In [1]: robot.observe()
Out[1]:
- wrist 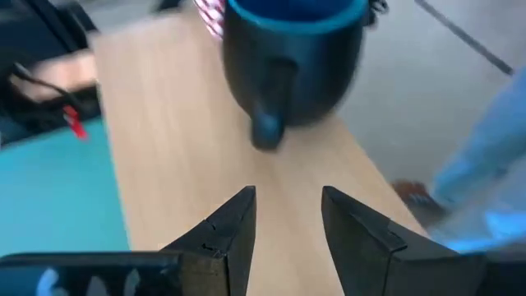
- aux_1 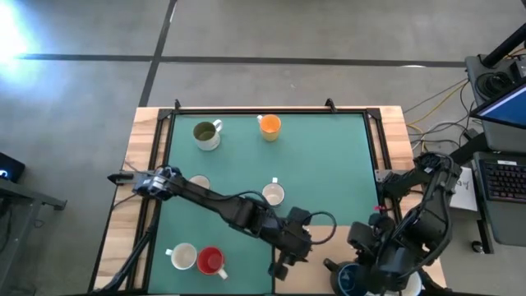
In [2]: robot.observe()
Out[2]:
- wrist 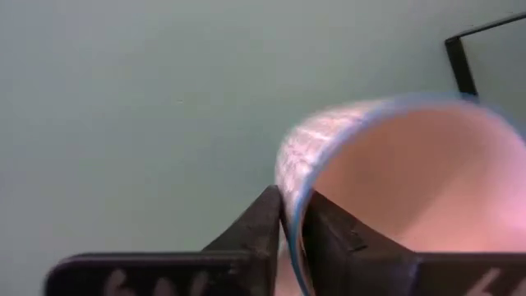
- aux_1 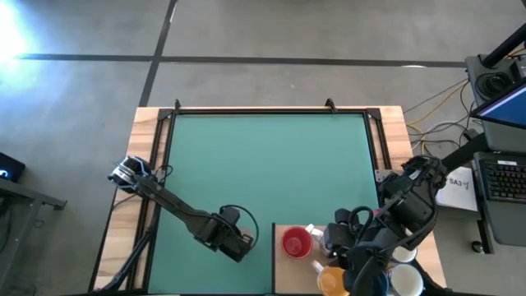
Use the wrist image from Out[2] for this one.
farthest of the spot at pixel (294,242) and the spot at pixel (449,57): the spot at pixel (449,57)
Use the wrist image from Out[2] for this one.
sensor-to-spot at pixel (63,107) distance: 6 inches
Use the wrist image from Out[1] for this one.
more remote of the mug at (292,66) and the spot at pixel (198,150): the spot at pixel (198,150)
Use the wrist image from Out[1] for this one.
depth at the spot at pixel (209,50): 11 inches
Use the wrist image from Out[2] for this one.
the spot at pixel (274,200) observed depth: 4 inches
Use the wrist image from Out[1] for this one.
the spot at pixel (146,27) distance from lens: 13 inches
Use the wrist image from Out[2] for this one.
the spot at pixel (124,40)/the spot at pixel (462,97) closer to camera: the spot at pixel (124,40)
